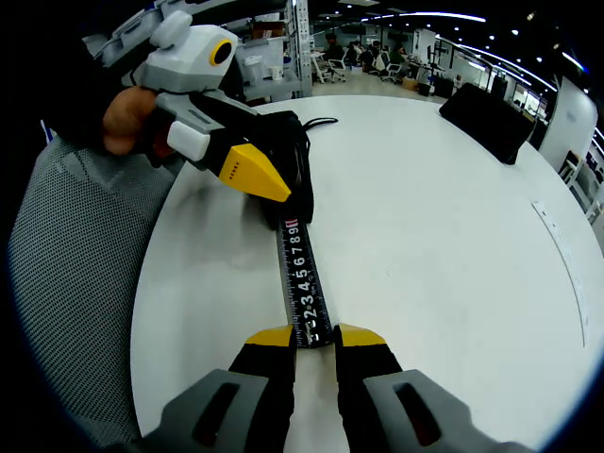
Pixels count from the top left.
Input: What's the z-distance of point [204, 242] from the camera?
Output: Approx. 17.5 cm.
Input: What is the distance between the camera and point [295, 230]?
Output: Approx. 15.5 cm.
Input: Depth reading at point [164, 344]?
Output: Approx. 11.3 cm.
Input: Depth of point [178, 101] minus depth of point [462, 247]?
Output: Approx. -4.2 cm.
